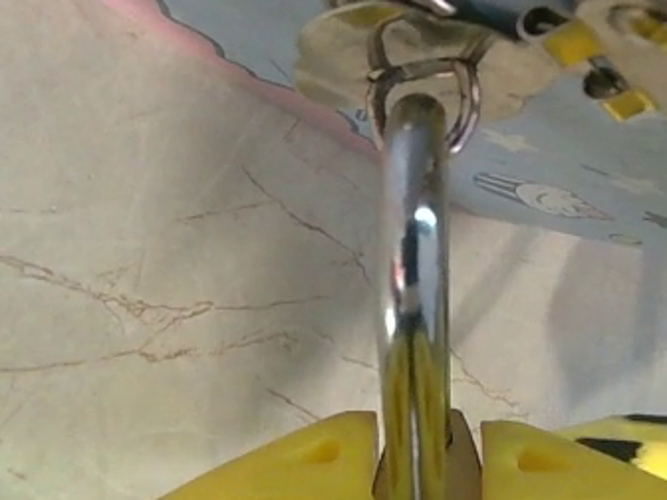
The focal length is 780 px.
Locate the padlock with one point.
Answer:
[407,306]

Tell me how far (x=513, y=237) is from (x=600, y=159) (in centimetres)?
8.0

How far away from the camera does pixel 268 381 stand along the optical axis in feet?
0.39

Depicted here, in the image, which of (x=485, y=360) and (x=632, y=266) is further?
(x=632, y=266)

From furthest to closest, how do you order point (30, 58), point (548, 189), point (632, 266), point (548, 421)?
1. point (632, 266)
2. point (548, 421)
3. point (548, 189)
4. point (30, 58)

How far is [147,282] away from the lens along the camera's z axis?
0.10 metres

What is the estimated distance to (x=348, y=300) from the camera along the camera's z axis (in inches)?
5.00

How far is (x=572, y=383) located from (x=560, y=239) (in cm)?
4.3

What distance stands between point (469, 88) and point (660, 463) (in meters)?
0.12

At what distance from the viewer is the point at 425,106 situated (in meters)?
0.06

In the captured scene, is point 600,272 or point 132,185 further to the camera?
point 600,272

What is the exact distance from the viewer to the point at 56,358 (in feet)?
0.30

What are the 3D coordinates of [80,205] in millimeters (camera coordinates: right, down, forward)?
(-28, -5, 90)

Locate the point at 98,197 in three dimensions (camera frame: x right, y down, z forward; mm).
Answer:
(-26, -6, 92)

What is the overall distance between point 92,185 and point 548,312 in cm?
11.9

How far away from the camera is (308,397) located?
0.409 ft

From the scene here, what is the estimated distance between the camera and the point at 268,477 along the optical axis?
7.9 cm

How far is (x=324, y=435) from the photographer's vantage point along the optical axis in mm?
87
